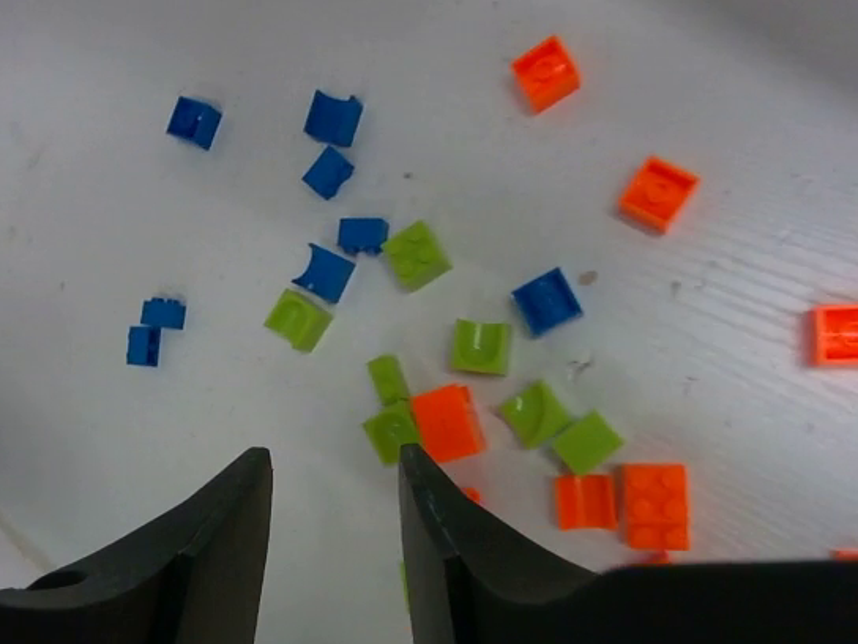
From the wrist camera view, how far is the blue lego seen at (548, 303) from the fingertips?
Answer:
8.5 centimeters
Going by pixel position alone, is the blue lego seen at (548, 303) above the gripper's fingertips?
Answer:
yes
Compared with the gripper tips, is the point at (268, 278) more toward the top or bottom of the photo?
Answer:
top
